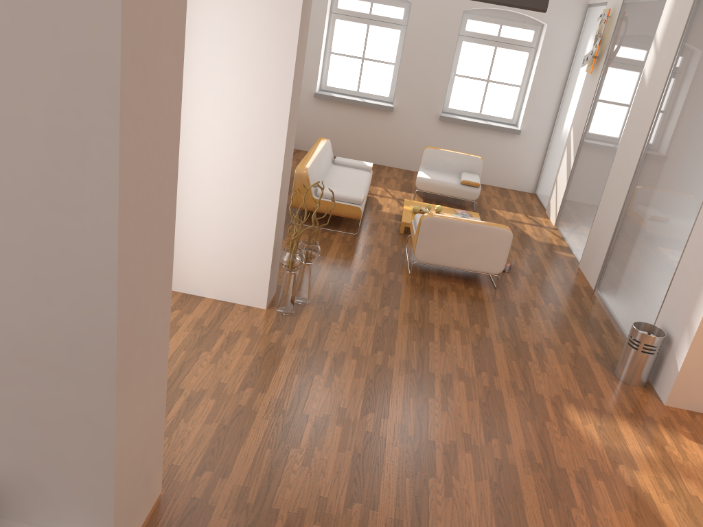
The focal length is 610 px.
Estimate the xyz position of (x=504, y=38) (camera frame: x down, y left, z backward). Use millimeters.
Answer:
(-3627, -2457, -9792)

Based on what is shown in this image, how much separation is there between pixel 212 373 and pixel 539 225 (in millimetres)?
5901

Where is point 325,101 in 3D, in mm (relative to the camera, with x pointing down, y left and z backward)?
(-2701, 441, -10169)

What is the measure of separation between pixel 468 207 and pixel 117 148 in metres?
7.38

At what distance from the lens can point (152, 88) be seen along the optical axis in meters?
2.02

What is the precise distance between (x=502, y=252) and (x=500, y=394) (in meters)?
1.96

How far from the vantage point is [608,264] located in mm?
6333

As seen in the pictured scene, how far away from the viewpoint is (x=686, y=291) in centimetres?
458

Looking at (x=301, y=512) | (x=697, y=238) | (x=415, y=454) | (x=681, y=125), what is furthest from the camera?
(x=681, y=125)

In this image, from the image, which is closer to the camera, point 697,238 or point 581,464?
point 581,464

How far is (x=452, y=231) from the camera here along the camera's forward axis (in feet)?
19.4

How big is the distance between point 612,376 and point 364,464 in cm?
248

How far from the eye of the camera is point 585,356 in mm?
5112

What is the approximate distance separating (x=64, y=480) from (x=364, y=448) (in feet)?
5.59

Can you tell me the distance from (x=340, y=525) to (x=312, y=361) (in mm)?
1491

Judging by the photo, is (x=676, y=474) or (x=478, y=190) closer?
(x=676, y=474)

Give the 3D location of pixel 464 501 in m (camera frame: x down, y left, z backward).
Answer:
(1.29, -0.61, -3.31)

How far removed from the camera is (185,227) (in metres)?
4.79

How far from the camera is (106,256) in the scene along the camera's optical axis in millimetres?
2020

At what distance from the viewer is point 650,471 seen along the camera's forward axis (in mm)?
3822

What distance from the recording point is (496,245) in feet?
19.5

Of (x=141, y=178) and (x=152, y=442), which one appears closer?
(x=141, y=178)

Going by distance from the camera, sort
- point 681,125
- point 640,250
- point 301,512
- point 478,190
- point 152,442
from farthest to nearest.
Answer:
point 478,190 > point 640,250 > point 681,125 > point 301,512 > point 152,442
